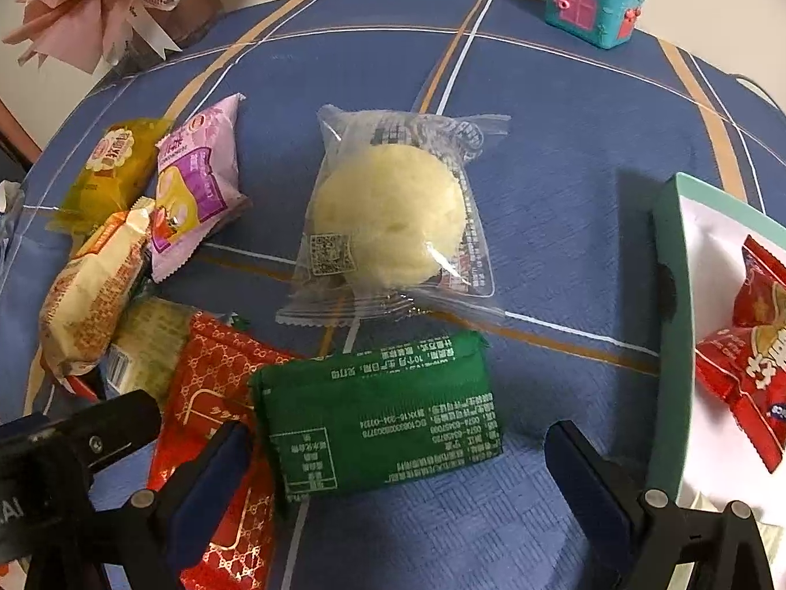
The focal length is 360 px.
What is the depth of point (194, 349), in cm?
12.1
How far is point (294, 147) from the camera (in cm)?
17.7
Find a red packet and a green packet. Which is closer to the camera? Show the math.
Red packet: at (219, 359), depth ≈ 12.1 cm
Green packet: at (351, 422), depth ≈ 9.8 cm
Depths: 9.8 < 12.1
Answer: green packet
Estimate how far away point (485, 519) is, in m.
0.109
